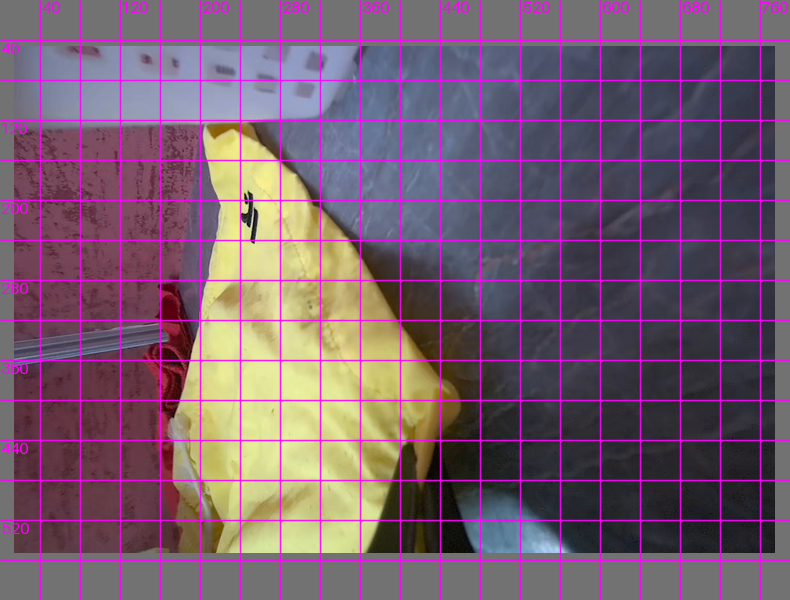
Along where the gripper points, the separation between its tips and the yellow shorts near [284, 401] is 6 cm.
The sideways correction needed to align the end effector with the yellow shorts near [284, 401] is 7 cm left.
